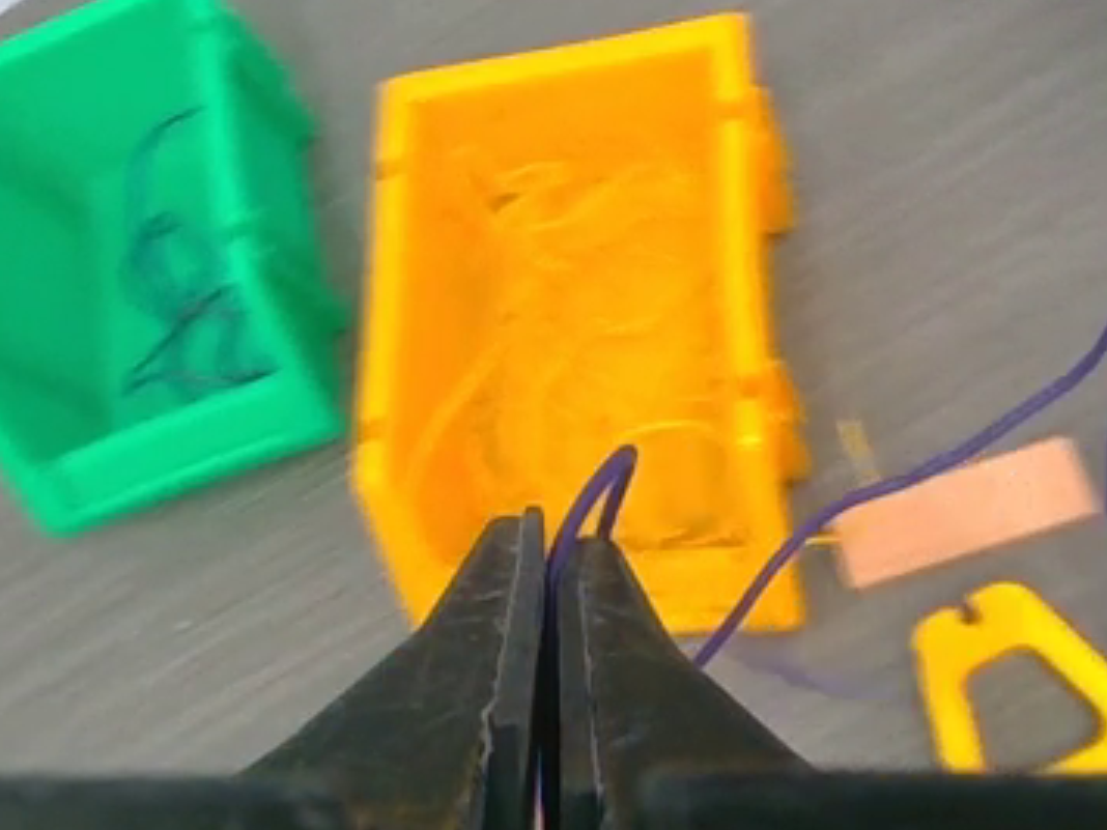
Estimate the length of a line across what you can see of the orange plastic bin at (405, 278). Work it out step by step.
Real size ≈ 12.3 cm
Opposite edges: (363, 344), (776, 320)
Size in the image = sqrt((776 - 363)^2 + (344 - 320)^2) = 414 px
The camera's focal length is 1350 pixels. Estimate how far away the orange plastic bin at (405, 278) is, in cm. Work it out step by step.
Depth = focal length * real size / size in the image = 1350 * 12.3 / 414 = 40.1 cm
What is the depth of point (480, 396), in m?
0.449
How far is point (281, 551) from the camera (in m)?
0.479
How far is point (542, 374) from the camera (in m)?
0.467
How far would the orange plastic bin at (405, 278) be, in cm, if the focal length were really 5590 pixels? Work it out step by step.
Depth = focal length * real size / size in the image = 5590 * 12.3 / 414 = 166.1 cm
